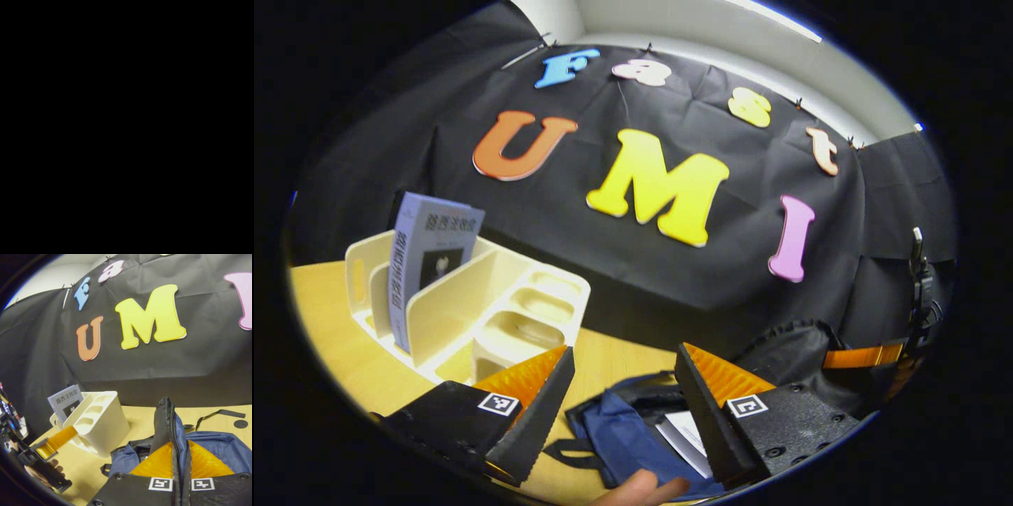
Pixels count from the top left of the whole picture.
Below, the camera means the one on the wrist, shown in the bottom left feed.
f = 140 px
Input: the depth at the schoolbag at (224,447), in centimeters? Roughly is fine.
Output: That's 24cm.
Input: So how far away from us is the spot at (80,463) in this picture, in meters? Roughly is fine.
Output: I'd say 0.42m.
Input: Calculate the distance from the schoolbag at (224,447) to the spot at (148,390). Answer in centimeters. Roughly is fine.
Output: Best guess: 47cm.
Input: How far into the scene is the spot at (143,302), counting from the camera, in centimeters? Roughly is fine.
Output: Estimated at 57cm.
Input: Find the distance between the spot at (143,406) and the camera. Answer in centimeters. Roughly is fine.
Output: Its depth is about 75cm.
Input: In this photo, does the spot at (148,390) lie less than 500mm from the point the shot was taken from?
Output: no
